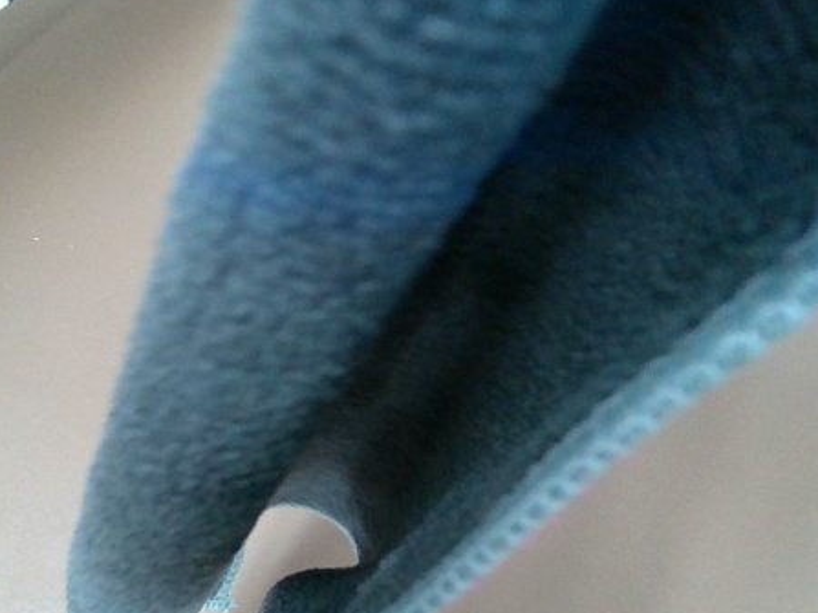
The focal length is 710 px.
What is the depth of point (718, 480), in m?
0.497
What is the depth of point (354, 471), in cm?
17.7
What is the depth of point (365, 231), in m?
0.080
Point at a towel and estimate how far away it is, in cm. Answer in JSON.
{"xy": [452, 282], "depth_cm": 11.0}
